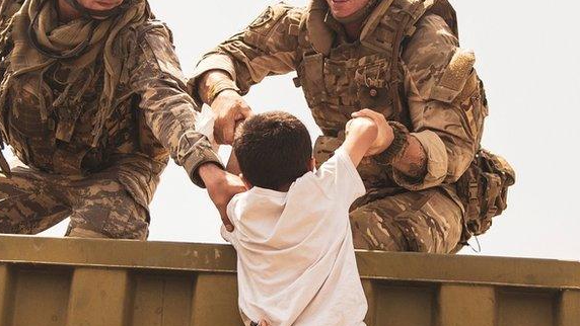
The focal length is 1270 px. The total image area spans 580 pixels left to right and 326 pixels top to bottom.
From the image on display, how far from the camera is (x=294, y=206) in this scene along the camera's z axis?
3.25 meters

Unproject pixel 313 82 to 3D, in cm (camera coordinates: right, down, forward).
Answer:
(9, -32, 497)

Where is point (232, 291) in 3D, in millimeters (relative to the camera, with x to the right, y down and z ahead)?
(-151, 338, 3353)

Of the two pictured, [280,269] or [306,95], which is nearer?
[280,269]

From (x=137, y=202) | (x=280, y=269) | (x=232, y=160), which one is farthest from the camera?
(x=137, y=202)

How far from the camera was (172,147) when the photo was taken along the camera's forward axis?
417 cm

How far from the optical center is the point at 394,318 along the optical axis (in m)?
3.36

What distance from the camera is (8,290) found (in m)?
3.39

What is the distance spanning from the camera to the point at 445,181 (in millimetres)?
4755

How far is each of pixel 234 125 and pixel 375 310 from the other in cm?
115

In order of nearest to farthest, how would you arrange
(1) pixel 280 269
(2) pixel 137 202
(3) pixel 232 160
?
(1) pixel 280 269 → (3) pixel 232 160 → (2) pixel 137 202

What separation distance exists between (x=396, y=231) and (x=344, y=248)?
4.20 feet

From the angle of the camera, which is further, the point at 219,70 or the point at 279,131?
the point at 219,70

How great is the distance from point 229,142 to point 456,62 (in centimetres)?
87

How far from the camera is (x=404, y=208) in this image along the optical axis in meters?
4.64

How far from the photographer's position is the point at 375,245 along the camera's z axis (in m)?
4.43

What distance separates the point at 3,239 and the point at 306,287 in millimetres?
865

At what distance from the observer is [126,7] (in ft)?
15.5

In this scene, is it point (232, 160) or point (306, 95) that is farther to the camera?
point (306, 95)

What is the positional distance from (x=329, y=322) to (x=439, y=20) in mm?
2034

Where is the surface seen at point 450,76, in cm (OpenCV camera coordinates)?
(57, -31, 450)

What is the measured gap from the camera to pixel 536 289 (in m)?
3.35

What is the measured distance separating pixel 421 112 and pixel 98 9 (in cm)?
124
